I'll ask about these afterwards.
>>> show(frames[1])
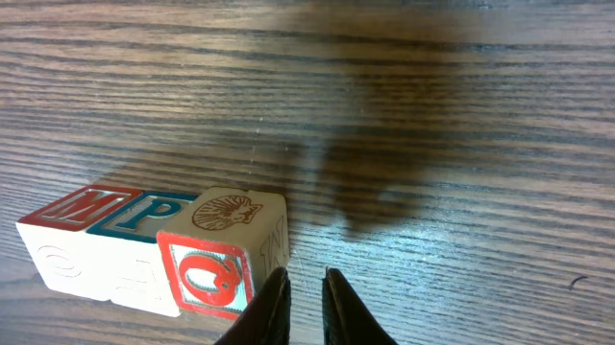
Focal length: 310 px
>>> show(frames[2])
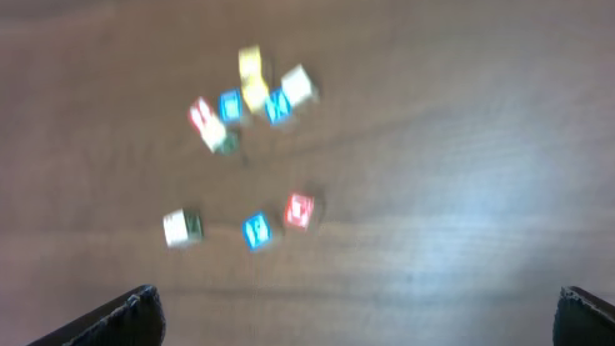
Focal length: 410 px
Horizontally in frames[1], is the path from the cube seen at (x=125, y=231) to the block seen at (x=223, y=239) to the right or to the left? right
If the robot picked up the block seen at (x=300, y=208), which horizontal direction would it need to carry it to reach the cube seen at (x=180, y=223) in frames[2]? left
